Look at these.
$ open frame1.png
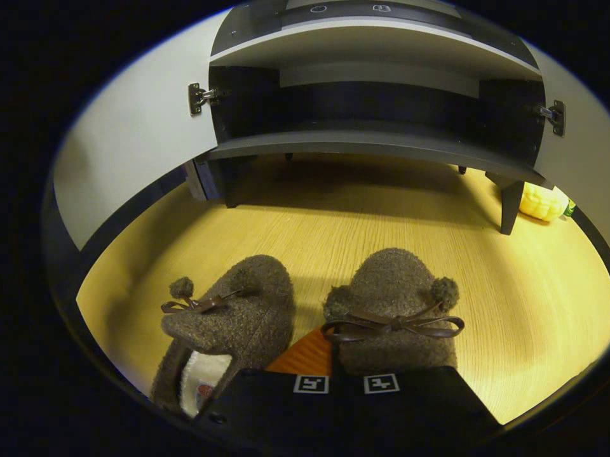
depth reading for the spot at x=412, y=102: 32.7 centimetres
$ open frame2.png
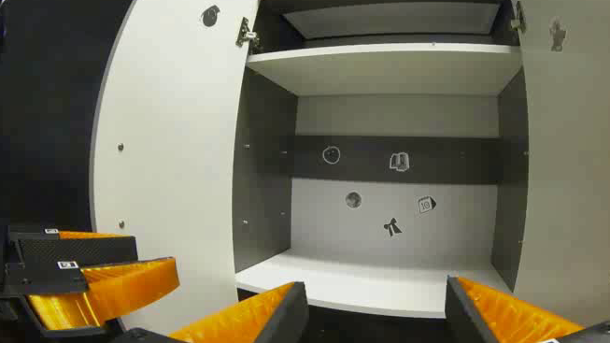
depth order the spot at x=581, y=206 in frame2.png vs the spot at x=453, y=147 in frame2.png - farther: the spot at x=453, y=147 in frame2.png
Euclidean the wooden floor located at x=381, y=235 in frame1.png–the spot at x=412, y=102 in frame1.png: 38.0 centimetres
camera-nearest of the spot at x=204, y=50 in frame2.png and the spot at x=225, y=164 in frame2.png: the spot at x=204, y=50 in frame2.png
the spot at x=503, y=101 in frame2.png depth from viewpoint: 52.8 centimetres
